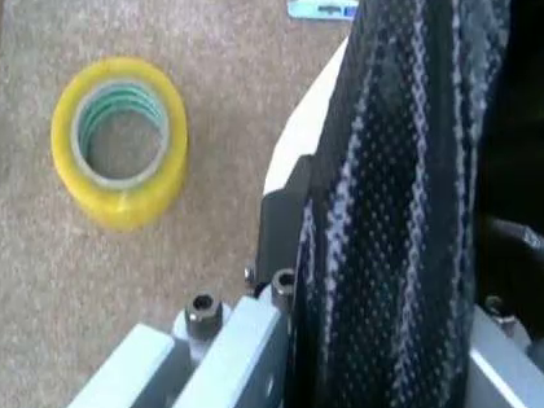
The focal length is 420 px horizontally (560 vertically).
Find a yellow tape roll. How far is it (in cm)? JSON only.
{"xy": [118, 84], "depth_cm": 40.5}
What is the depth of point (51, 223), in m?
0.39
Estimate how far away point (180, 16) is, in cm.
48.6
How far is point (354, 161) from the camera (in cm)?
7.6
